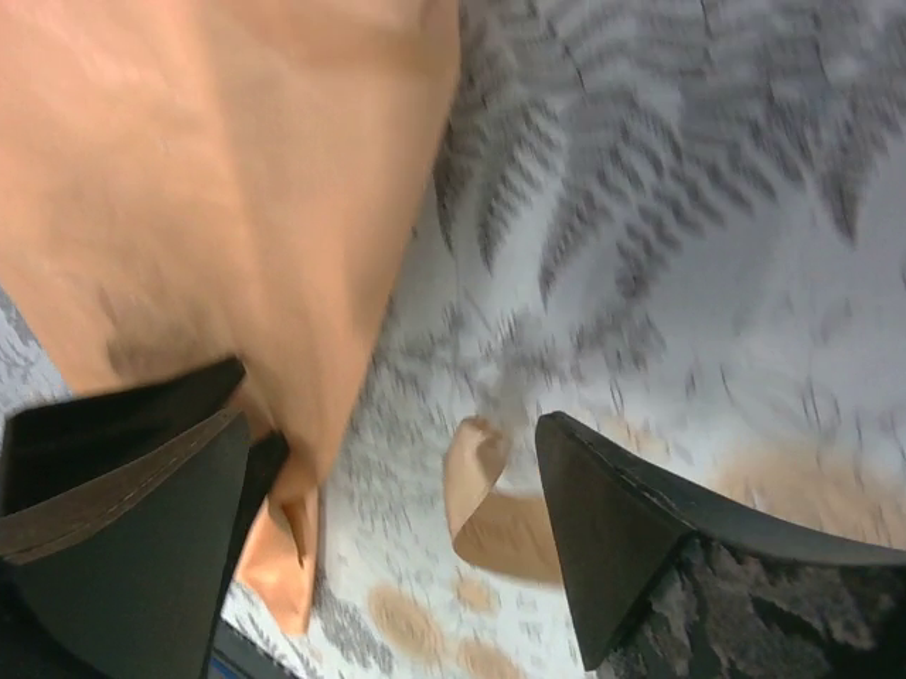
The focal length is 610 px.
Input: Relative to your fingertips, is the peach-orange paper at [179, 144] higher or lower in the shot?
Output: higher
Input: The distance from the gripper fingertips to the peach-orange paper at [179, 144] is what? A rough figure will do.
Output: approximately 10 centimetres
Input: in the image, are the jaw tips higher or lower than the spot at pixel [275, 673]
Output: higher
